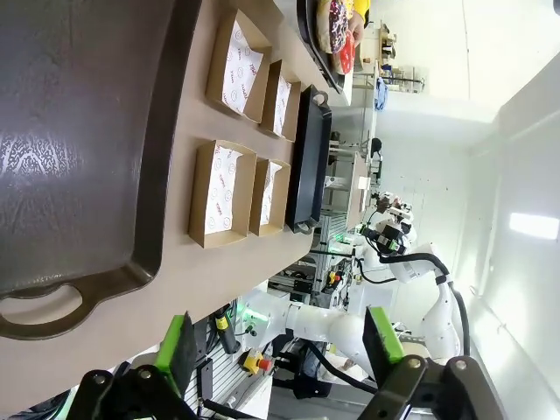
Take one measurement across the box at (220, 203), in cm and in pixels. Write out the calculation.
Real span ≈ 15.7 cm
Edge pixels: (216, 247), (228, 142)
Apparent span = √((228 - 216)² + (247 - 142)²) = 106 px
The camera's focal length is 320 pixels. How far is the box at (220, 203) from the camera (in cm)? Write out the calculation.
Distance = focal length × real span / apparent span = 320 × 15.7 / 106 = 47.4 cm
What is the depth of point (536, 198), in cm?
238.1
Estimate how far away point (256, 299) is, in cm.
100.2
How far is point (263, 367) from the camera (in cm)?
103.7
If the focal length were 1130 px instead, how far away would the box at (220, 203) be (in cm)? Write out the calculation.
Distance = focal length × real span / apparent span = 1130 × 15.7 / 106 = 167.4 cm
